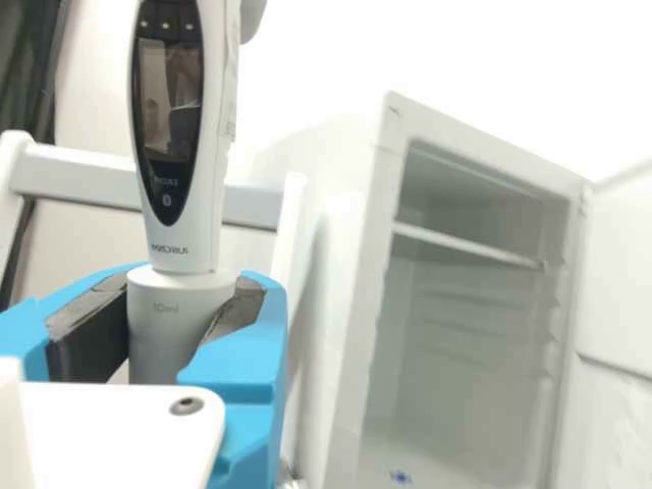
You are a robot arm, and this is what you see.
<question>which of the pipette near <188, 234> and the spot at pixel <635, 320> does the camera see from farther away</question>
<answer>spot at pixel <635, 320></answer>
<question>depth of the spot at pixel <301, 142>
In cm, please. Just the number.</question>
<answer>54.2</answer>
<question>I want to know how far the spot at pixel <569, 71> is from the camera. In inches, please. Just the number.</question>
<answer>22.8</answer>
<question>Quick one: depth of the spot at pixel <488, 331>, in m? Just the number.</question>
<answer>0.613</answer>
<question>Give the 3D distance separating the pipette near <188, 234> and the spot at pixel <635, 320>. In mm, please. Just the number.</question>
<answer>460</answer>
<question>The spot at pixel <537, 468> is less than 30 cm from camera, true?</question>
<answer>No.</answer>
